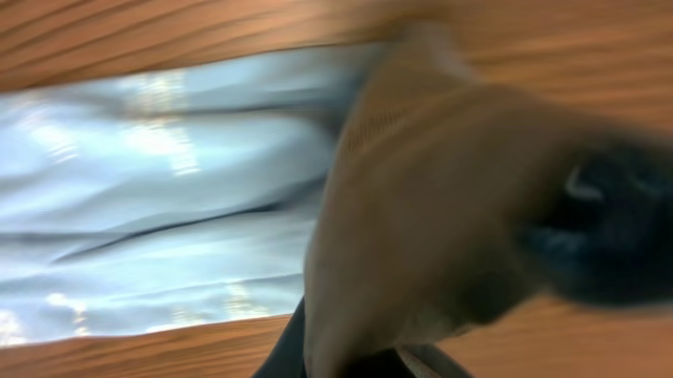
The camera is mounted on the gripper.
The range from the camera to the spot at pixel (84, 129) is 7.2 inches.
Measured from the camera, the spot at pixel (60, 231) sits behind the spot at pixel (317, 122) by 1.9 inches.
The spot at pixel (598, 49) is at a depth of 5.7 inches.
The spot at pixel (625, 57) is at a depth of 5.8 inches.
From the look of it, the spot at pixel (576, 109) is 6.2 inches from the camera.
The camera sees the spot at pixel (263, 103) at a depth of 6.6 inches.
The actual distance between the spot at pixel (263, 103) and the spot at pixel (576, 109) is close to 5.9 inches.
